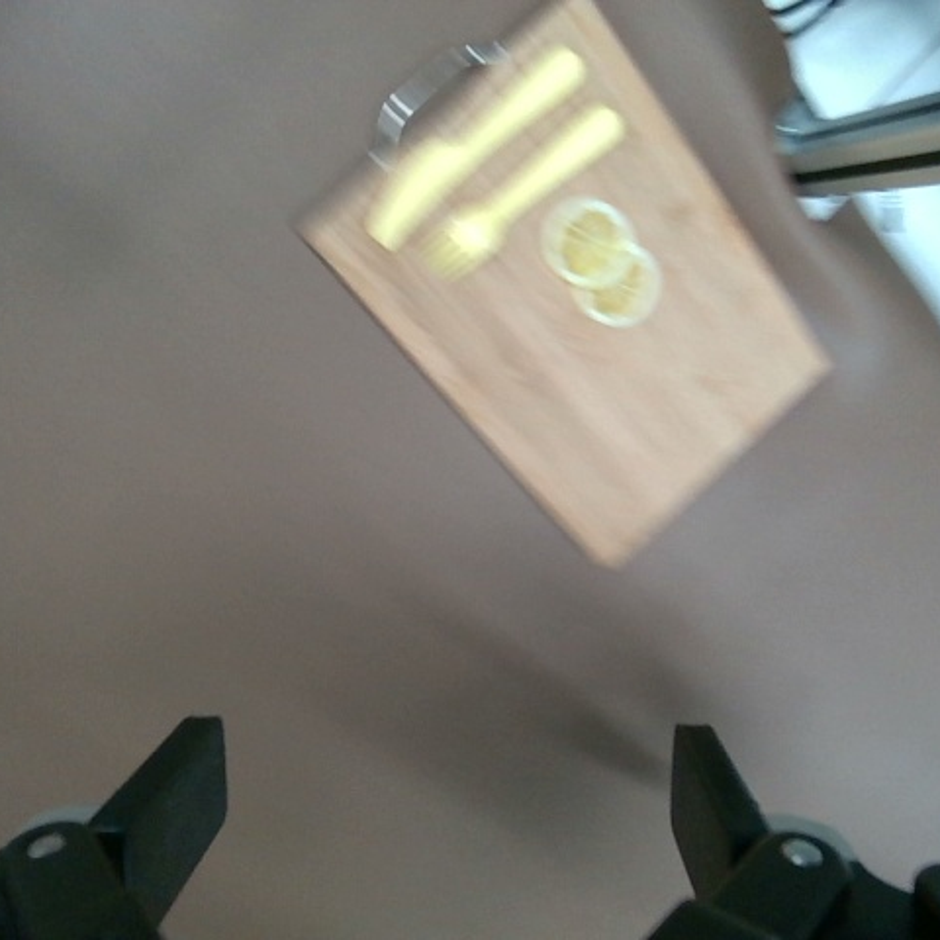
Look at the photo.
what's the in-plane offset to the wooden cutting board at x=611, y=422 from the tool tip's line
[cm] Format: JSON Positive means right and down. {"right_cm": 9.4, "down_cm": -6.8}
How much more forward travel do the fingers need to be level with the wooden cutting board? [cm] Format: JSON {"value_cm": 40.9}
